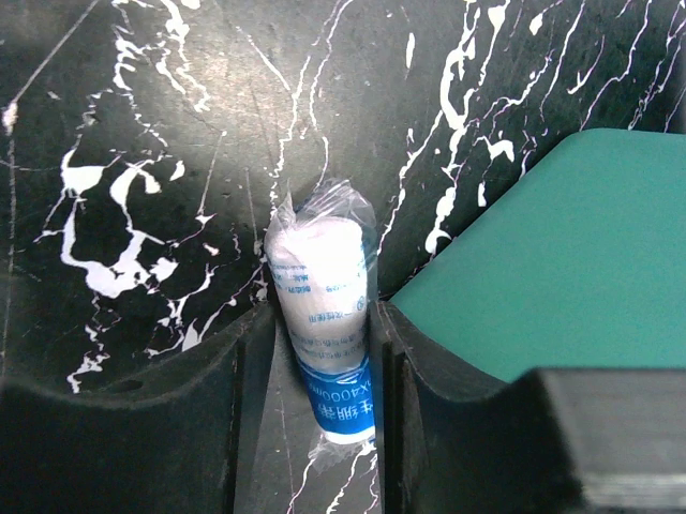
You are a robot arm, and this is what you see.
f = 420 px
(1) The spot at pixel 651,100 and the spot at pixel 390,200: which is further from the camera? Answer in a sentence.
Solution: Out of the spot at pixel 651,100 and the spot at pixel 390,200, the one further from the camera is the spot at pixel 651,100.
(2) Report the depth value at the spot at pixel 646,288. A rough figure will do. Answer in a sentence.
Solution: The range from the camera to the spot at pixel 646,288 is 11 centimeters.
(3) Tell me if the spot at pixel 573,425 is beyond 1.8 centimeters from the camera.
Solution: yes
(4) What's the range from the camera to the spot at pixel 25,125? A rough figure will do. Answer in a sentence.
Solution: The distance between the lens and the spot at pixel 25,125 is 10 centimeters.
